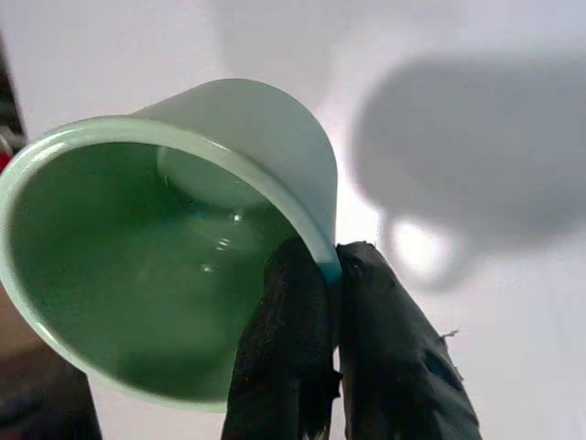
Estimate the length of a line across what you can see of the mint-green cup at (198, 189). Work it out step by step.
Physical size ≈ 10.5 cm
Edges: (59, 353), (282, 92)
Size in the image = √((282 − 59)² + (353 − 92)²) = 343 px
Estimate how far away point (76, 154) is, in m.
0.085
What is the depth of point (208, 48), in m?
0.271
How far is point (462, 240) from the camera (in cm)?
19.9
